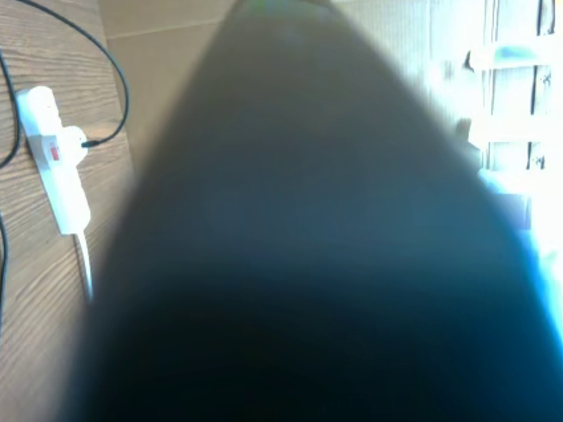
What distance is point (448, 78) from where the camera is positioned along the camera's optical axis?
88.5 centimetres

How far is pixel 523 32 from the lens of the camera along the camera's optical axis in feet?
2.807

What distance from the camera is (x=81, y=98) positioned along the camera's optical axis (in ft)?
2.325

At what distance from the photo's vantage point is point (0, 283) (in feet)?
1.512

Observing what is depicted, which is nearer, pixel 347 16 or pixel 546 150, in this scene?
pixel 347 16

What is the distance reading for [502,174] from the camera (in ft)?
3.112

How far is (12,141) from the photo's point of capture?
51.2 centimetres

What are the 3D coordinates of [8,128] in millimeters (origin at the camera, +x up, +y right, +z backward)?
(103, -337, -506)

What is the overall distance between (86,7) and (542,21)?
846 millimetres

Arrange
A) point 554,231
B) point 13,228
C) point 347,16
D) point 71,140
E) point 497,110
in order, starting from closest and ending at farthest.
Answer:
point 13,228 → point 71,140 → point 347,16 → point 497,110 → point 554,231

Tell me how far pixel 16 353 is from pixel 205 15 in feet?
2.265

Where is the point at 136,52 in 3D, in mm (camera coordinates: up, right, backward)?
(328, -302, -876)

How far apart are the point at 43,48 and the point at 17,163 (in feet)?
0.656

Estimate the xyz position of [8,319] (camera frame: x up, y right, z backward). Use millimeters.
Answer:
(-125, -315, -467)

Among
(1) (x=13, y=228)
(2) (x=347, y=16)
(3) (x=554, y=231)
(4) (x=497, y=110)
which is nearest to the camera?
(1) (x=13, y=228)

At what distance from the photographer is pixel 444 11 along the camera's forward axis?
0.845 metres

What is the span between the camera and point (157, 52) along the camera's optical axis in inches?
34.48

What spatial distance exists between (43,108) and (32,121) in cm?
2.4

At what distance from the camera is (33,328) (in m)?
0.512

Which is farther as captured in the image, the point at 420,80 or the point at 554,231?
the point at 554,231

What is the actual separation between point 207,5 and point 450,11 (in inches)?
18.21

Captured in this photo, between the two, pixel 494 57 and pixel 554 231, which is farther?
pixel 554 231

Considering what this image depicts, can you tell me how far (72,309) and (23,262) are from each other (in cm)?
13.0
